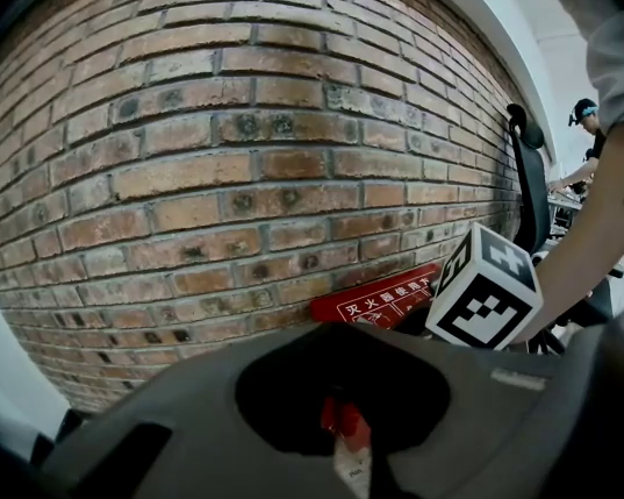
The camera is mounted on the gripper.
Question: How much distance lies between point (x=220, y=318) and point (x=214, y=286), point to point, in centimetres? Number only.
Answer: 7.2

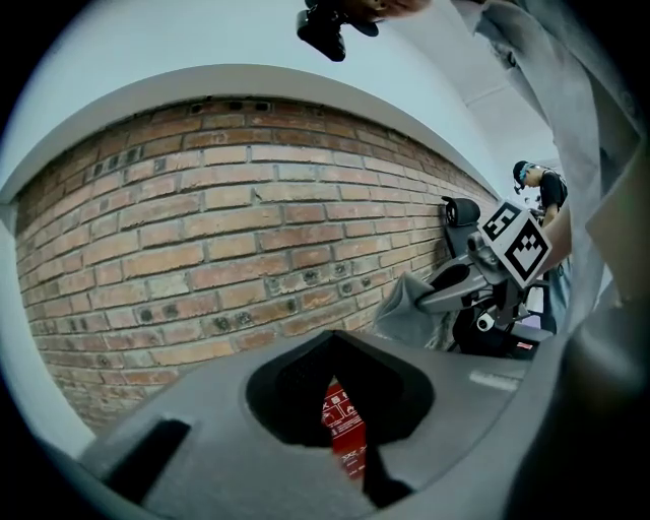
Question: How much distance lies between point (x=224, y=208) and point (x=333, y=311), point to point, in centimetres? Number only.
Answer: 39.9

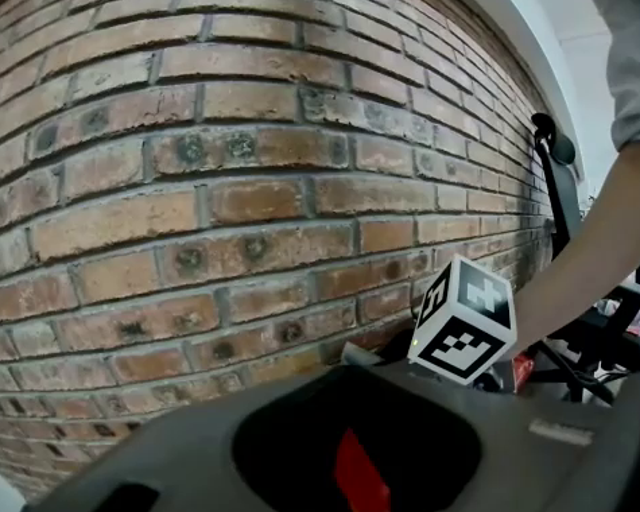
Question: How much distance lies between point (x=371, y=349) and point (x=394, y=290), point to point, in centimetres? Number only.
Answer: 11.7

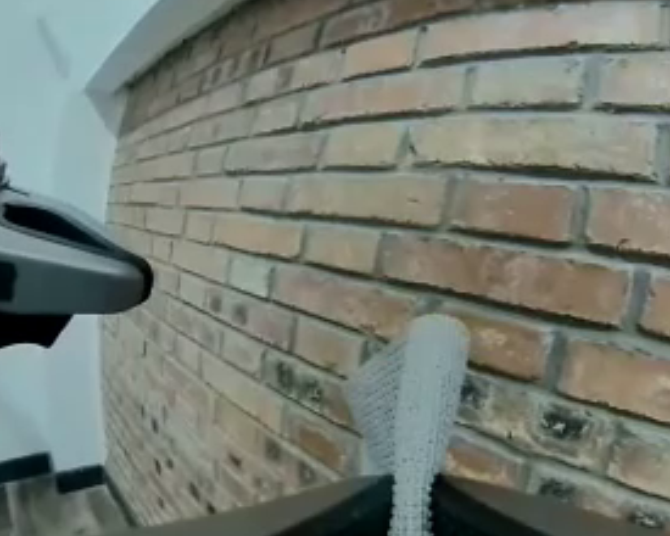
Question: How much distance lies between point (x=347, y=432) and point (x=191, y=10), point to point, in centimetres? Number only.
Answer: 78.4

